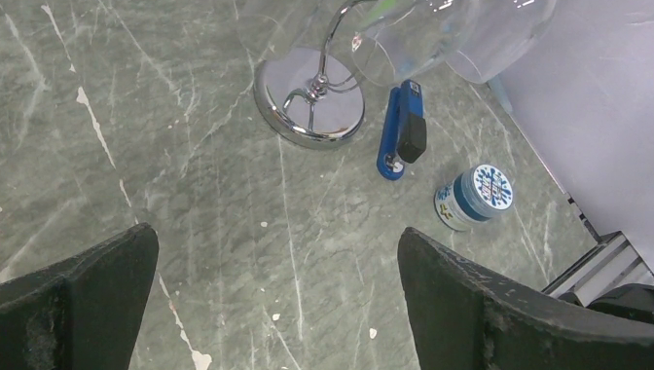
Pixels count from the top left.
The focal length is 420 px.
<question>Tell me if the point at <182, 38> is beyond 110 cm from the camera.</question>
<answer>No</answer>
<question>Tell me if the point at <438, 72> is beyond 200 cm from the camera.</question>
<answer>No</answer>
<question>Tell me if the point at <534, 328> is beyond 3 cm from the camera.</question>
<answer>Yes</answer>
<question>Tell me if the point at <433, 353> is beyond 4.9 cm from the camera.</question>
<answer>Yes</answer>
<question>Tell me if the point at <55, 161> is beyond 90 cm from the camera.</question>
<answer>No</answer>
<question>Tell me if the point at <325, 345> is beyond 100 cm from the camera.</question>
<answer>No</answer>
